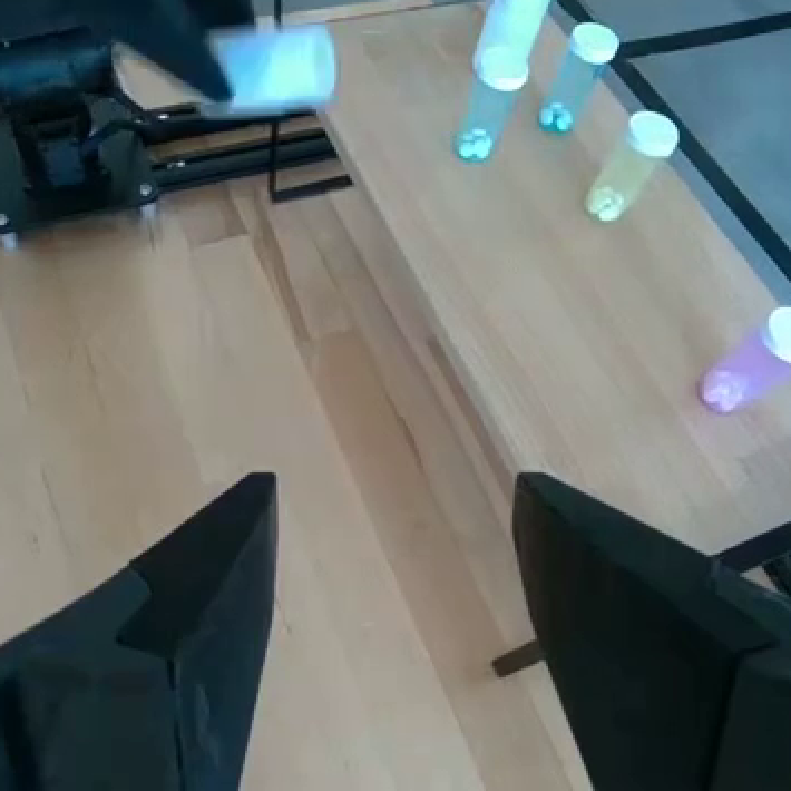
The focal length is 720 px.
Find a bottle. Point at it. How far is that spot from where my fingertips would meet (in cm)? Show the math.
Where the fingertips would meet: pixel (391, 505), depth ≈ 10.9 cm
Bottle: pixel (645, 148), depth ≈ 36.6 cm
Ahead = object depth − fingertip depth = 36.6 − 10.9 = 25.7 cm
Right of the fingertips ≈ 15.7 cm
Down from the fingertips ≈ -14.0 cm
Total distance = √(ahead² + right² + down²) = √(25.7² + 15.7² + (-14.0)²) = 33.2 cm
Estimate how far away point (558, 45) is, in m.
0.492
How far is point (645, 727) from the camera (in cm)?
7.0
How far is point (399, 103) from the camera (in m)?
0.445
